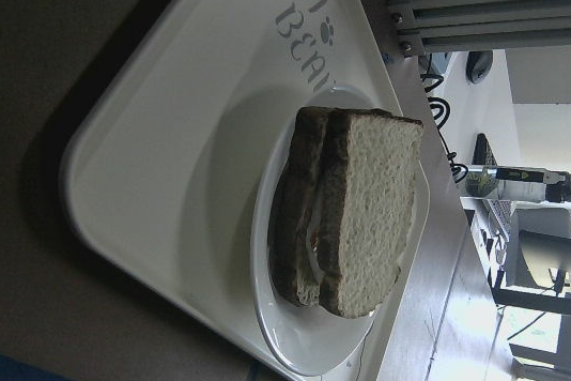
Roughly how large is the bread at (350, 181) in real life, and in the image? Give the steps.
True size ≈ 13.2 cm
Edges: (325, 307), (365, 110)
Size in pixels = √((365 − 325)² + (307 − 110)²) = 201 px
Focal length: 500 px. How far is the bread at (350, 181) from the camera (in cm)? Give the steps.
Depth = focal length × true size ÷ size in pixels = 500 × 13.2 ÷ 201 = 32.8 cm
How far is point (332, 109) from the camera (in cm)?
31.1
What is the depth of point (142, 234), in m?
0.251
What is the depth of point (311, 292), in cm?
36.1
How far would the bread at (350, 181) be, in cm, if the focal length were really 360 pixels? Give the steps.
Depth = focal length × true size ÷ size in pixels = 360 × 13.2 ÷ 201 = 23.6 cm
